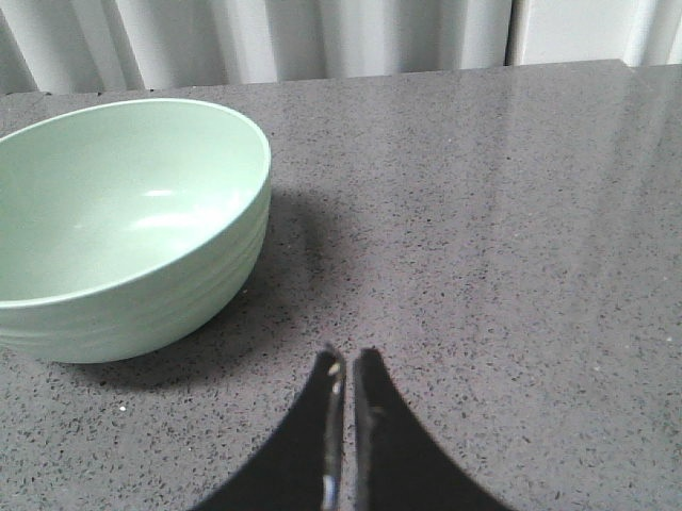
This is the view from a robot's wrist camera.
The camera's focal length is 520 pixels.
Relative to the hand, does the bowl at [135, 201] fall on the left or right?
left
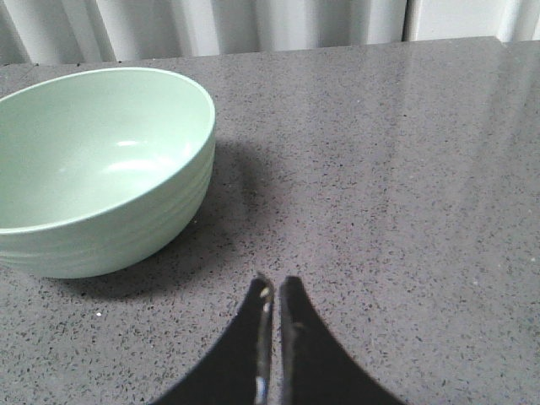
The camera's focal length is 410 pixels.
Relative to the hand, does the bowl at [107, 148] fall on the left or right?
left
